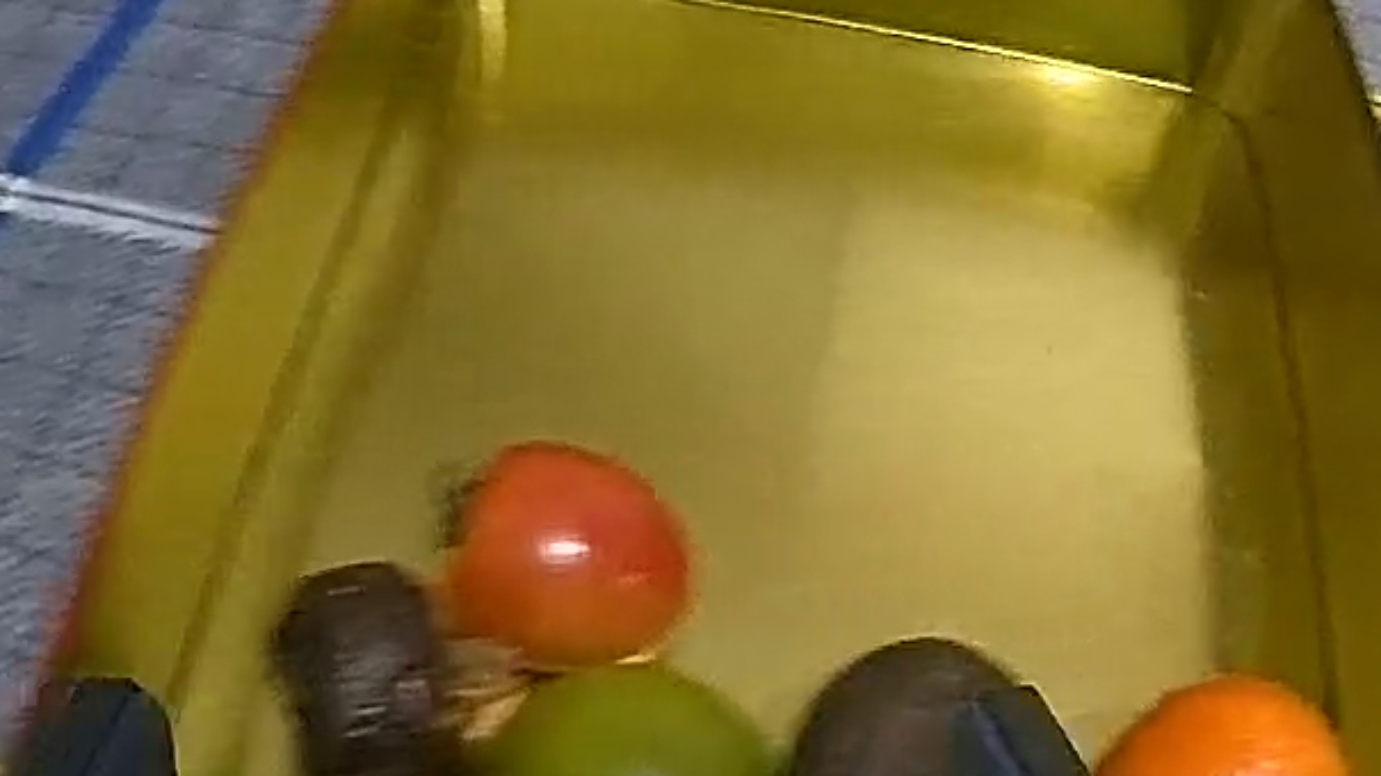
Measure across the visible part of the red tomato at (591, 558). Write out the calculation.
Physical span ≈ 3.3 cm
Opposite edges: (443, 558), (690, 558)
Apparent span = 690 - 443 = 247 px
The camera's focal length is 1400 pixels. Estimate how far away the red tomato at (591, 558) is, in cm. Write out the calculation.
Distance from the camera = focal length × physical span / apparent span = 1400 × 3.3 / 247 = 18.7 cm
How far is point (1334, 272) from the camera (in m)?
0.217
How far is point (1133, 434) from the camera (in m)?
0.225
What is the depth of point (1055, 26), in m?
0.274
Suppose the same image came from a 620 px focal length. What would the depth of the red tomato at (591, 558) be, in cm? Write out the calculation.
Distance from the camera = focal length × physical span / apparent span = 620 × 3.3 / 247 = 8.3 cm
